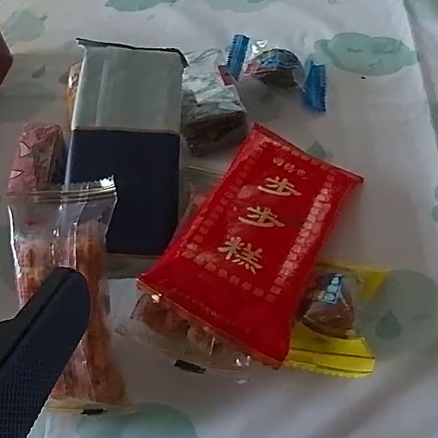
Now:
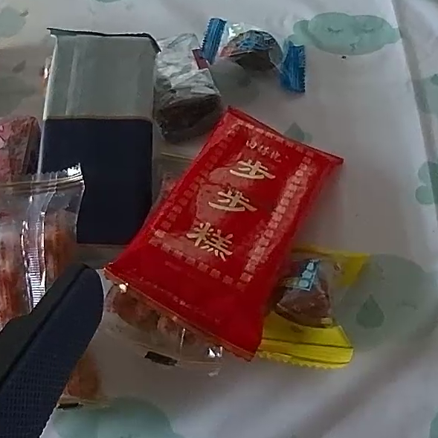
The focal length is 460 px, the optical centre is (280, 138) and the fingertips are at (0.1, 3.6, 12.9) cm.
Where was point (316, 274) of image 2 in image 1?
[340, 287]
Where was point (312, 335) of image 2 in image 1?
[336, 345]
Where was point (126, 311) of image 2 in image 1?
[156, 320]
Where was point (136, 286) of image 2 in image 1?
[168, 297]
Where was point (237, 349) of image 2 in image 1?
[265, 358]
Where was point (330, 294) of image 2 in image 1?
[354, 307]
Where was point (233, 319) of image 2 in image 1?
[262, 329]
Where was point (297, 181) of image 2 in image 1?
[322, 199]
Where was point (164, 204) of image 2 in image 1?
[196, 218]
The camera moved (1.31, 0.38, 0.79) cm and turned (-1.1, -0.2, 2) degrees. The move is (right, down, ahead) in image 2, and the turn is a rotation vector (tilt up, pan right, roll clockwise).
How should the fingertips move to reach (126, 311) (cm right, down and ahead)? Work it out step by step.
Match in image 1: (156, 320)
Lens distortion: too large to triangulate
Depth by eye: about 16.0 cm
Right of the camera: about -5.9 cm
Down from the camera: about 6.6 cm
Offset = (right, down, depth) - fingertips = (-5.9, 6.6, 16.0) - (0.1, 3.6, 12.9) = (-6.0, 3.0, 3.1) cm
Between the fingers? no
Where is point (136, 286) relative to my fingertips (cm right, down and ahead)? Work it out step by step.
Match in image 1: (168, 297)
Lens distortion: too large to triangulate
Depth by eye: about 15.4 cm
Right of the camera: about -5.2 cm
Down from the camera: about 5.4 cm
Offset = (right, down, depth) - fingertips = (-5.2, 5.4, 15.4) - (0.1, 3.6, 12.9) = (-5.3, 1.8, 2.5) cm
Between the fingers? no
